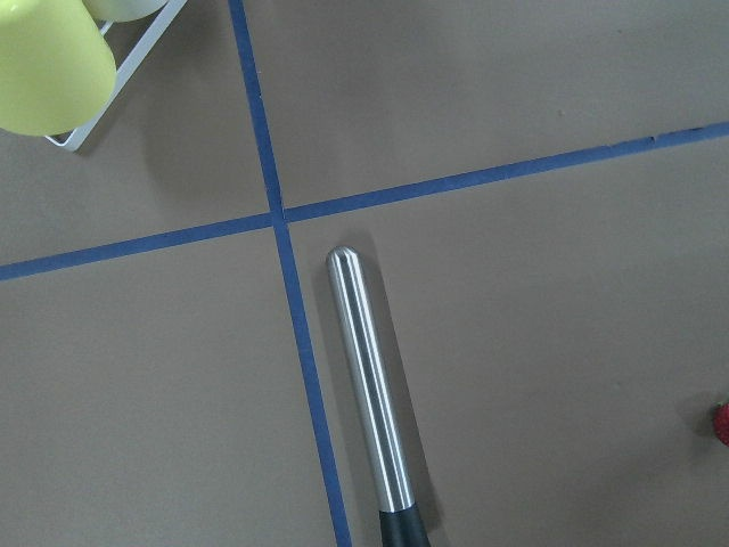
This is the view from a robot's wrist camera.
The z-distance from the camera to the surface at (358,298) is 35.2 centimetres.
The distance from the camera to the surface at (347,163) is 36.4 centimetres.
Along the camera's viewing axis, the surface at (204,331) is 35.9 centimetres out.
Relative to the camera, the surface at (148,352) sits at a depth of 35.8 centimetres.
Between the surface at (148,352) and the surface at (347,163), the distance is 18.6 centimetres.
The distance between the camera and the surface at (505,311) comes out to 36.3 centimetres.
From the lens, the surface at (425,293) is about 36.3 centimetres away.
